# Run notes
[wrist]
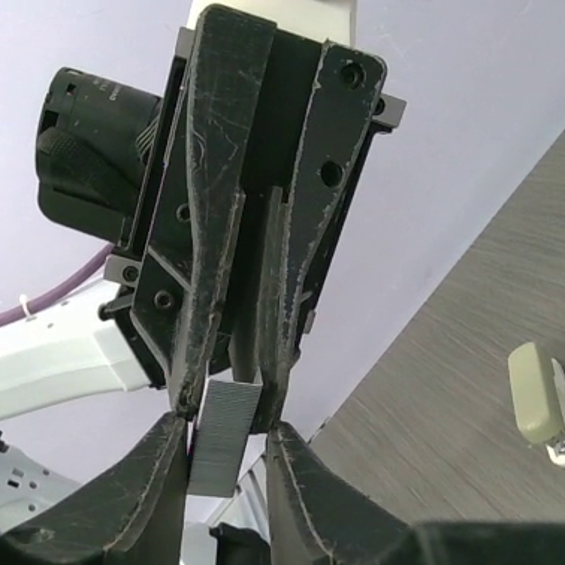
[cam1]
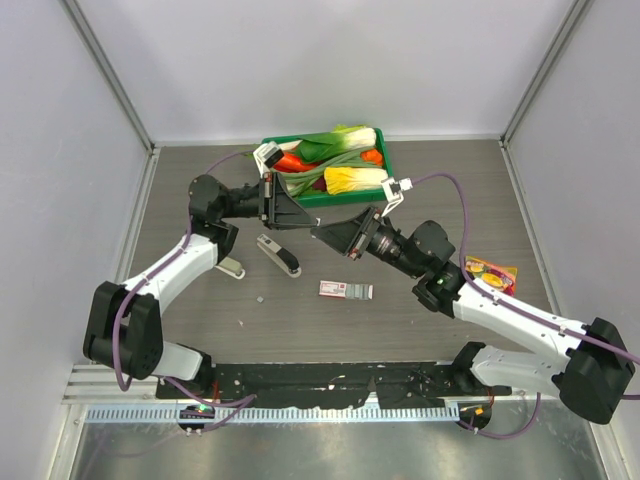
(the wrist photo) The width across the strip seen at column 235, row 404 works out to 1.2 cm.
